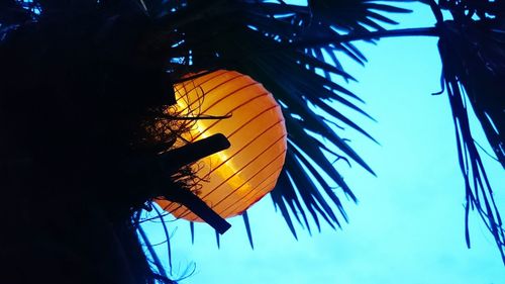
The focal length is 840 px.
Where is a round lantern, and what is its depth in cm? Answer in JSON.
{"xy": [244, 138], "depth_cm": 191.8}
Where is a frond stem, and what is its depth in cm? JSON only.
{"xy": [366, 36], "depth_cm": 210.9}
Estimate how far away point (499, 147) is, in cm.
220.8
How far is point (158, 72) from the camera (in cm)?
176.7
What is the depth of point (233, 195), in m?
1.989
